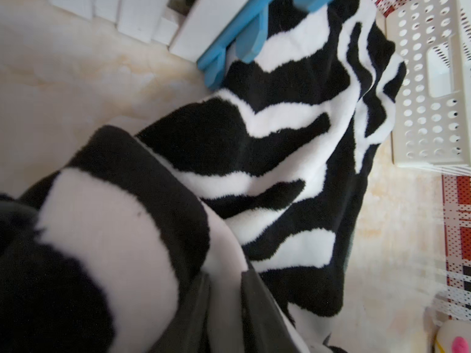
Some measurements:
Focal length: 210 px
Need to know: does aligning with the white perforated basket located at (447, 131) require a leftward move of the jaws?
No

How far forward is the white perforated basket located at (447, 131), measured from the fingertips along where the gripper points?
19.3 centimetres

